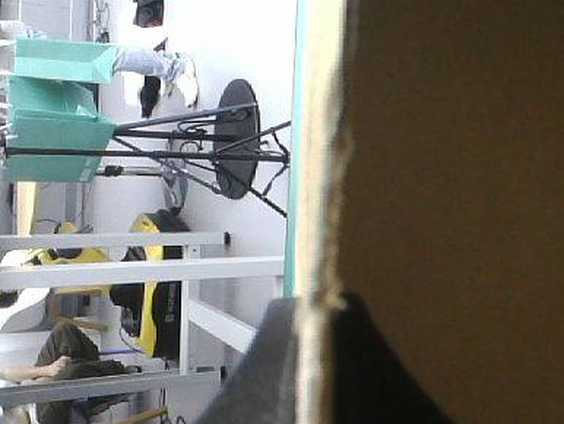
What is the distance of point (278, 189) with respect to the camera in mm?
2583

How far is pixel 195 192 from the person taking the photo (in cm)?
335.1

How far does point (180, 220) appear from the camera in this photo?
3.458m

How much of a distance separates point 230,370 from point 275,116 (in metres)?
1.110

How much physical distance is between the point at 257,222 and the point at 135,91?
119.6cm

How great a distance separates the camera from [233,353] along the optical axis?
298.5cm

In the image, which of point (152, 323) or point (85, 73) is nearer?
point (85, 73)

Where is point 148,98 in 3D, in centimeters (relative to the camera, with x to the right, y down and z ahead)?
(-65.0, -55.3, 351.5)

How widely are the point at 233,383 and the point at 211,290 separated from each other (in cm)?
302.2

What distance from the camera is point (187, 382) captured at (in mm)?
3078

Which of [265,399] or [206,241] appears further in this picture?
[206,241]

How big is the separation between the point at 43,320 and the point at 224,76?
168.7cm

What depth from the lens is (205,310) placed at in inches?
113.36

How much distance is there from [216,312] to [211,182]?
58.8 cm

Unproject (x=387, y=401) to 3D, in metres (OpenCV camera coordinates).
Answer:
(0.012, 0.022, 0.085)

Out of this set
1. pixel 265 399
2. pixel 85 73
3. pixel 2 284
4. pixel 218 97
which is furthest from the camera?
pixel 218 97

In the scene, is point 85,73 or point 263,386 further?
point 85,73

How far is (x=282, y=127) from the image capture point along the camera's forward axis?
245.9 cm

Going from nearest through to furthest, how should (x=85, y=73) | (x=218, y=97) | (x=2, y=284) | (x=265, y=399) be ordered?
(x=265, y=399) < (x=2, y=284) < (x=85, y=73) < (x=218, y=97)

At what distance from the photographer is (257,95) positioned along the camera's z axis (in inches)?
103.39

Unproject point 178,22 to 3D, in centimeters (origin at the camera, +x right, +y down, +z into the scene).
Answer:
(-47.7, -87.7, 331.0)

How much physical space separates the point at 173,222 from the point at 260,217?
81.1 centimetres

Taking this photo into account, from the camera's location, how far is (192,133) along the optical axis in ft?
8.879
